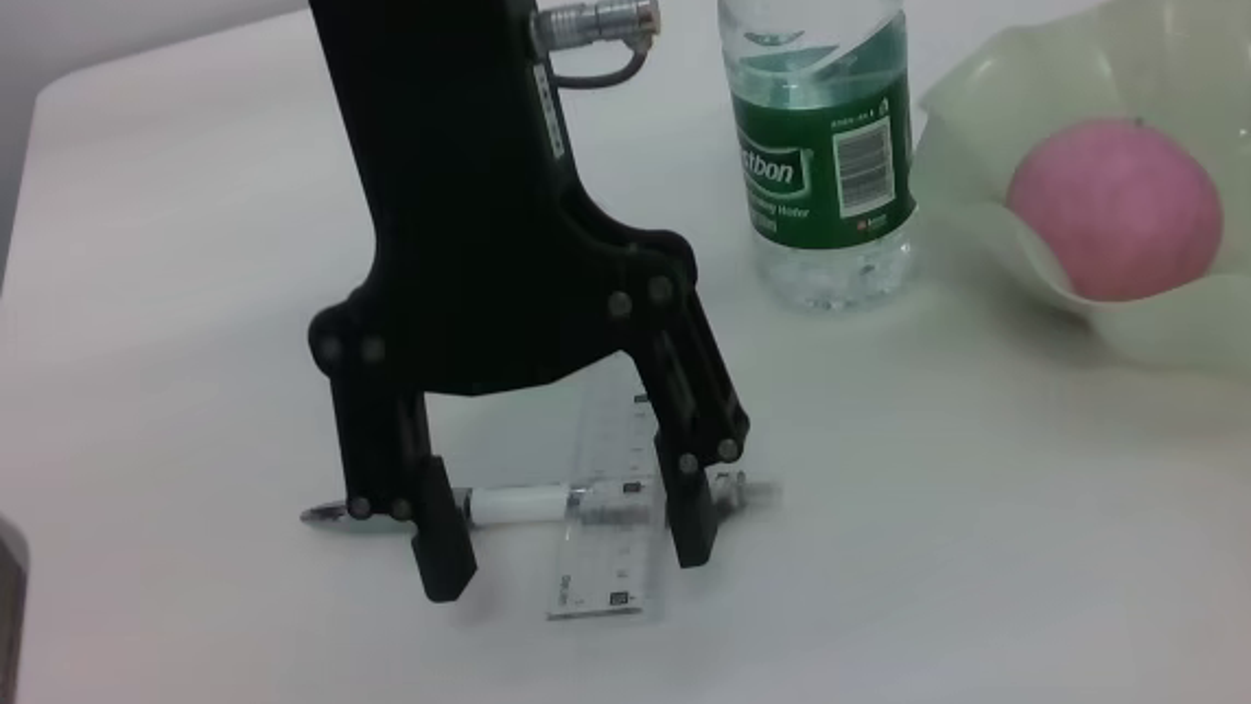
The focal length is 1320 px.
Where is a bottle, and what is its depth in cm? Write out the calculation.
Pixel: (819, 81)
Endpoints: (727, 72), (905, 56)
Size in the image = √((905 - 727)² + (72 - 56)²) = 179 px
True size ≈ 5.7 cm
Depth = focal length × true size / size in the image = 1320 × 5.7 / 179 = 42.0 cm
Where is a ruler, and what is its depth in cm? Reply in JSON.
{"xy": [613, 530], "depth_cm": 39.5}
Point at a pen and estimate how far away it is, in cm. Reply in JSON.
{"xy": [519, 501], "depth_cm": 40.2}
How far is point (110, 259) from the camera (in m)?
0.58
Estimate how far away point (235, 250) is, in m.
0.57
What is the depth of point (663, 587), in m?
0.37
